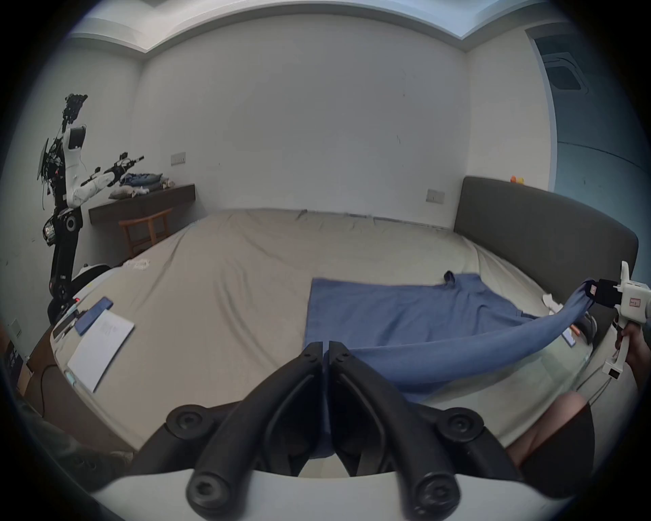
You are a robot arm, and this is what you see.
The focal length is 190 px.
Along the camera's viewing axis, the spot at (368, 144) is 1.218 m out.
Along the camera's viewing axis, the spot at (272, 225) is 1.039 m out.
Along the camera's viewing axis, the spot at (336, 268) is 0.636 m out.
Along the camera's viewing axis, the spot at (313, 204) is 1.410 m out.
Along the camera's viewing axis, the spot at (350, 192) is 1.376 m out.
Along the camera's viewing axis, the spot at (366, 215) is 1.451 m out.
